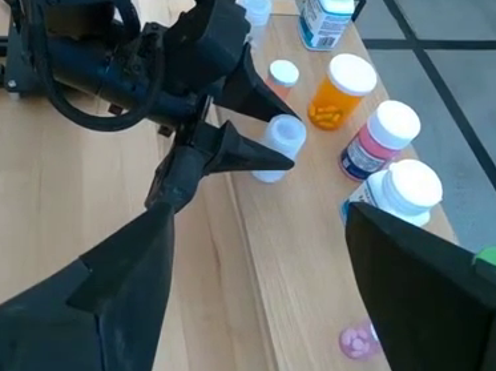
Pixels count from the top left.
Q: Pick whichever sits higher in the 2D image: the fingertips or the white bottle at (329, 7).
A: The white bottle at (329, 7).
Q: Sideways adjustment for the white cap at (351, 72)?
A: 10.7 cm right.
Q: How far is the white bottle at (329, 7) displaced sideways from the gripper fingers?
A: 10.0 cm right.
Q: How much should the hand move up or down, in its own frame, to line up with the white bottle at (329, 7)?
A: 3.9 cm up.
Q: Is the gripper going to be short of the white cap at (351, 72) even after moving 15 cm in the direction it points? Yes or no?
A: Yes.
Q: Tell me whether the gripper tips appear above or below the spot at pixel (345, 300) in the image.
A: Above.
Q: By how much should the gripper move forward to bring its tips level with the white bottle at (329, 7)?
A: 36.9 cm.
